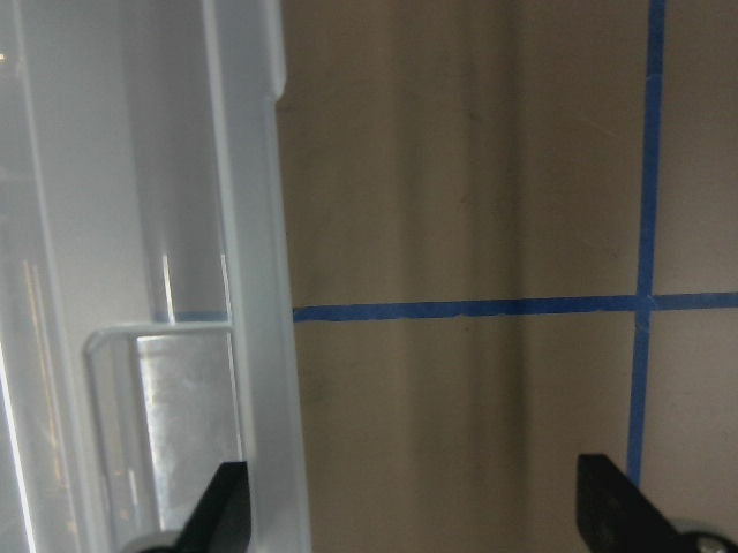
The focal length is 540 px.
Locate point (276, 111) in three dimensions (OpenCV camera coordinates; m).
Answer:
(-0.054, -0.095, 0.307)

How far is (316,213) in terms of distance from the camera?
316mm

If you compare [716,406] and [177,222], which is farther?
[716,406]

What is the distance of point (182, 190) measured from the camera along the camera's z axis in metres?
0.310

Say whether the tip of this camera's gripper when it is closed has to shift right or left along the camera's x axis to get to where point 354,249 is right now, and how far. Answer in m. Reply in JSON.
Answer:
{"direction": "left", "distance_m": 0.022}

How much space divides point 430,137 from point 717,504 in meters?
0.308

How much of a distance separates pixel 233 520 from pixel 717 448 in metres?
0.347

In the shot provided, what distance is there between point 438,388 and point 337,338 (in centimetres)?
7.1

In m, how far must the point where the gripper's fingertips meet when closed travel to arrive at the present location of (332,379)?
0.175

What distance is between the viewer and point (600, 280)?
330 mm

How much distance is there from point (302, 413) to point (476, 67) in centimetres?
23.1

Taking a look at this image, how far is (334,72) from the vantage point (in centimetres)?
30.6

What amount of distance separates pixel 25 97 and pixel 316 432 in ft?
0.825

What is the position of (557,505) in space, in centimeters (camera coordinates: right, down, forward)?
(12.2, 15.0, 35.1)

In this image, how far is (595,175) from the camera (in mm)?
321

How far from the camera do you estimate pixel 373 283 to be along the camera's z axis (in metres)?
0.324

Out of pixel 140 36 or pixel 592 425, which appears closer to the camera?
pixel 140 36

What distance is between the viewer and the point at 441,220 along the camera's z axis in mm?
321

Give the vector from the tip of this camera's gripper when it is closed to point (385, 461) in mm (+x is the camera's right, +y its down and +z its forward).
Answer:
(-3, 60, 181)

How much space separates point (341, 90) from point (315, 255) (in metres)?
0.096

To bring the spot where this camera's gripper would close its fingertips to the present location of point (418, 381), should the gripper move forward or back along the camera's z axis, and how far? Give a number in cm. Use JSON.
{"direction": "forward", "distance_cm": 17.4}

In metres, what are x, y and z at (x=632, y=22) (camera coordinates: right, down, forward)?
(0.151, -0.147, 0.309)

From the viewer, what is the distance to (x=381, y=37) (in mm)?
304

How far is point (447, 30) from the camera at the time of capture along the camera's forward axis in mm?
305
